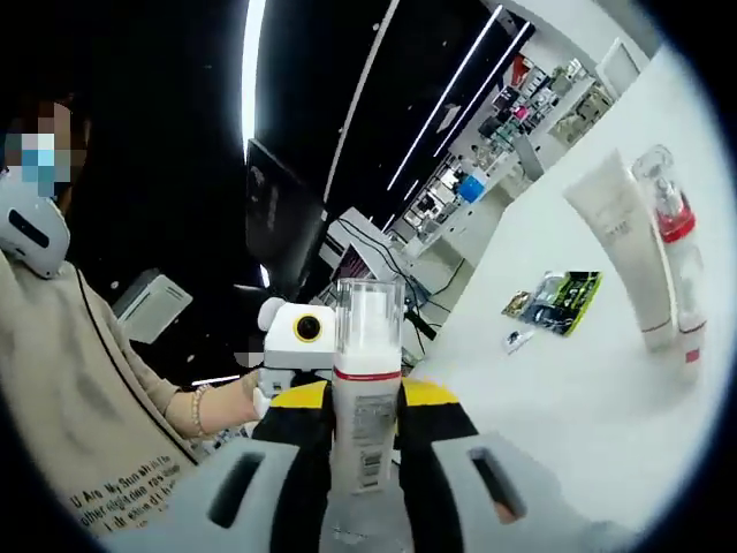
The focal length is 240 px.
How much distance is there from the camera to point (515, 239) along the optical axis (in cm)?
67.4

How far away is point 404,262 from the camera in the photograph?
13.444 ft

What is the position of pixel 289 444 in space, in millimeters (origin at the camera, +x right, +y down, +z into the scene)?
(-24, 54, 61)

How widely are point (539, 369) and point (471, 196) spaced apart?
2778 mm

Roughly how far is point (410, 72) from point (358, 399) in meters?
4.115

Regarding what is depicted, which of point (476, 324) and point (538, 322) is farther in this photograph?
point (476, 324)

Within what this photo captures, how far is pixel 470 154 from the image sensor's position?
4851 mm

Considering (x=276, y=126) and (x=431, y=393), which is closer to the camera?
(x=431, y=393)

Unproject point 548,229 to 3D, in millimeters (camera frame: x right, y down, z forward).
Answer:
(472, -119, 485)

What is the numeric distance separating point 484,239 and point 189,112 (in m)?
3.317

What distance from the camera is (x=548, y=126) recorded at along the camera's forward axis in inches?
57.81

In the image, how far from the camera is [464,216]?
267.1cm

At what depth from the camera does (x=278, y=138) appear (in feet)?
7.506

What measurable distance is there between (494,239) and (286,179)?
2.621 ft

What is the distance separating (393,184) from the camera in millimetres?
5560

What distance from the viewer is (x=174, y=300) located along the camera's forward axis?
6.822 ft

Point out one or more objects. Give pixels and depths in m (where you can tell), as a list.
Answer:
- white bottle [366,392]: 0.093 m
- white tube [622,243]
- small packet [518,338]: 0.339 m
- red-collared spray bottle [674,271]
- green sachet [564,288]: 0.301 m
